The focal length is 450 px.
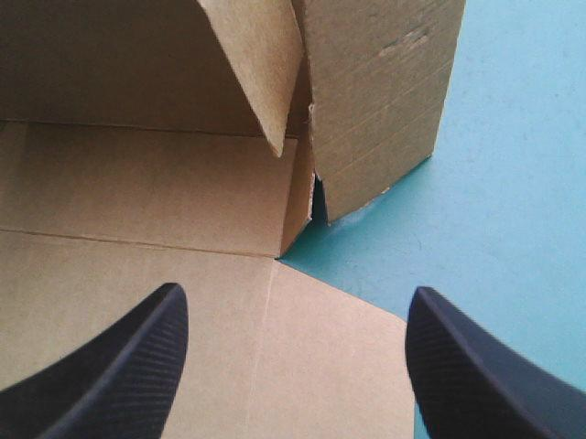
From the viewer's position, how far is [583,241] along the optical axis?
0.973 ft

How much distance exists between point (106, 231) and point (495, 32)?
345 mm

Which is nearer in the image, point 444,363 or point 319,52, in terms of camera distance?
point 444,363

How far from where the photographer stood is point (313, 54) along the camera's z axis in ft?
0.580

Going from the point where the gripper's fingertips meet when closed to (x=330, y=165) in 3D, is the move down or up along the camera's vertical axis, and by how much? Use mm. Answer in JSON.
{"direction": "up", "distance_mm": 50}

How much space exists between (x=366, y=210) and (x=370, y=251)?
0.098 ft

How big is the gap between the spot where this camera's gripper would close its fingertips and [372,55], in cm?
12.8

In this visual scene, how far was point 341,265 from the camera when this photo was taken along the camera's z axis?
0.312 meters

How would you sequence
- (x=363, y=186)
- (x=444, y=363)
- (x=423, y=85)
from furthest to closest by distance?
(x=363, y=186), (x=423, y=85), (x=444, y=363)

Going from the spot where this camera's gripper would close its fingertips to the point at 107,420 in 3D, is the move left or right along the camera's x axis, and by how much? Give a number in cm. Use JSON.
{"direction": "left", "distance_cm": 3.1}

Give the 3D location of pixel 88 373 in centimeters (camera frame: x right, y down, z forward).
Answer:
(-3.4, 2.9, 7.6)

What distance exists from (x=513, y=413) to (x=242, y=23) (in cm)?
15.7

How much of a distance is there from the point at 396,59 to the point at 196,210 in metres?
0.192

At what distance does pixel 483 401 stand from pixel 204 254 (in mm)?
268

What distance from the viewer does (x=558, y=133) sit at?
32.8 centimetres

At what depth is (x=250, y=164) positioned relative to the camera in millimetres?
352

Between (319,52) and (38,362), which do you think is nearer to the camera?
(319,52)

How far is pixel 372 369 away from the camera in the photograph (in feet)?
0.929

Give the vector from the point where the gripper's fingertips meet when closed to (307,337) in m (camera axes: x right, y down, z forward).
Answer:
(0.009, 0.059, 0.173)

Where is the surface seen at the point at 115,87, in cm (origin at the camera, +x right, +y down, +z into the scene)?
(-11.8, -7.4, 30.4)

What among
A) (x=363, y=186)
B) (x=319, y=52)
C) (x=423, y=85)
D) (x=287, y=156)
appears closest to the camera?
(x=319, y=52)

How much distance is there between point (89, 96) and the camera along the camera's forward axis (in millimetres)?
324

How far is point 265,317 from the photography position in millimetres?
304

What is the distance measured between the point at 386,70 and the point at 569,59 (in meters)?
0.218

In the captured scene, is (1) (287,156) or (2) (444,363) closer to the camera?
(2) (444,363)

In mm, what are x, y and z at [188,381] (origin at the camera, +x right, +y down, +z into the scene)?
(-67, 119, 295)

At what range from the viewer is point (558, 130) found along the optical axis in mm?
328
